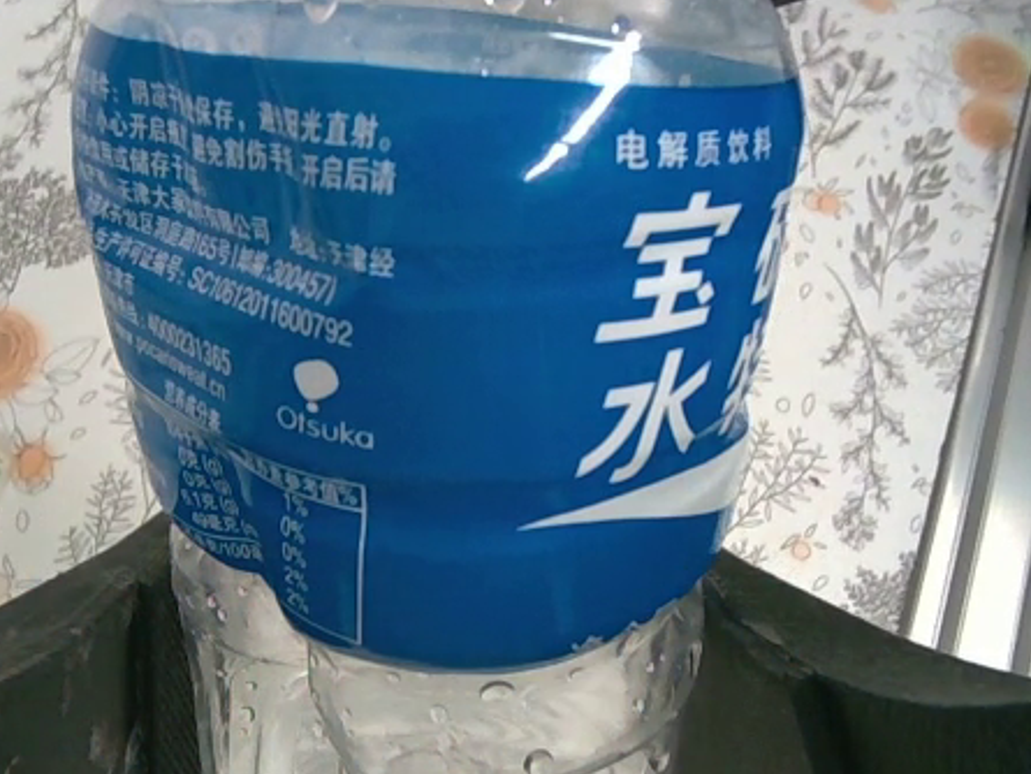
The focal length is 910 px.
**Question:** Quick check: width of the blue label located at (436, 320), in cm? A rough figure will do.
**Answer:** 5 centimeters, roughly.

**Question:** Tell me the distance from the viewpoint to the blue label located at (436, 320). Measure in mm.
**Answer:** It's about 60 millimeters away.

